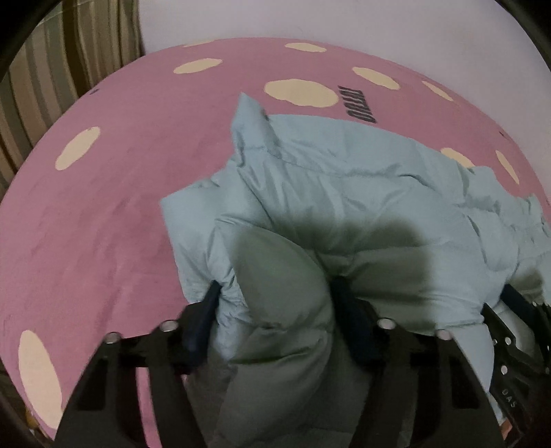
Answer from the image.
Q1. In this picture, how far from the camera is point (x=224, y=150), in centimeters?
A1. Maybe 18.2 centimeters.

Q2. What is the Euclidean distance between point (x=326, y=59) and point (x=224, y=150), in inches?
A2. Straight line: 15.1 inches.

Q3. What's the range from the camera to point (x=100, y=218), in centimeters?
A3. Estimated at 14.3 centimeters.

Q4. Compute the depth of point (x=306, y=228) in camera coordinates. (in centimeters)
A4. Point (x=306, y=228) sits about 11.9 centimeters away.

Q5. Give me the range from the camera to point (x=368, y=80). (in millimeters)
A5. Around 303 millimeters.

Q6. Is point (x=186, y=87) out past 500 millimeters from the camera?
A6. No

